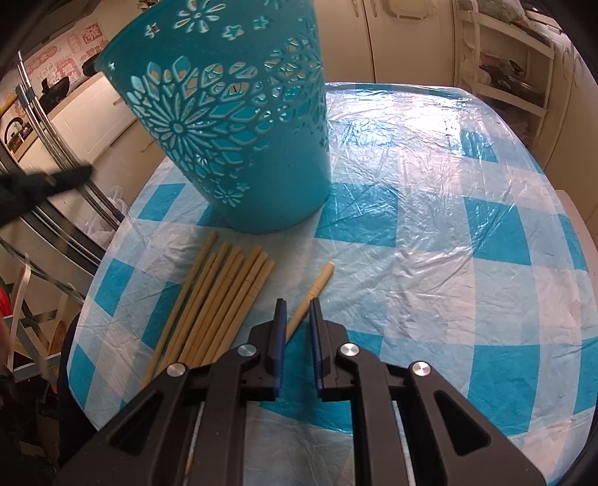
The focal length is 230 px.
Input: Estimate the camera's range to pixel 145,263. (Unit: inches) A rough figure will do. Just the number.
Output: 7
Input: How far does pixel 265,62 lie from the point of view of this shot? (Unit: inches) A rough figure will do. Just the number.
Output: 3
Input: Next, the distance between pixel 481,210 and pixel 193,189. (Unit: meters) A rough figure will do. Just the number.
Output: 0.27
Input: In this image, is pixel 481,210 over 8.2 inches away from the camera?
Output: Nope
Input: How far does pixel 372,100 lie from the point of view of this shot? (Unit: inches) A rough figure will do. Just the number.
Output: 10
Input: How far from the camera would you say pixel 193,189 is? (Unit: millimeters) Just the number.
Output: 223
